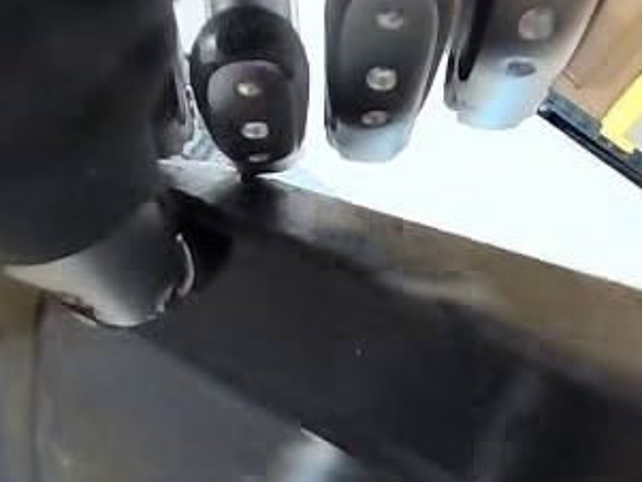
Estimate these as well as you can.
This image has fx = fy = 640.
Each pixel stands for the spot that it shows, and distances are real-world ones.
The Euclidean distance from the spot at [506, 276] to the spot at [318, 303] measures three centimetres.
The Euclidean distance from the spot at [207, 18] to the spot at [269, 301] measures five centimetres.
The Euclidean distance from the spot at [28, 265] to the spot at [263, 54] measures five centimetres.
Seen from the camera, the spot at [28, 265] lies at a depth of eight centimetres.
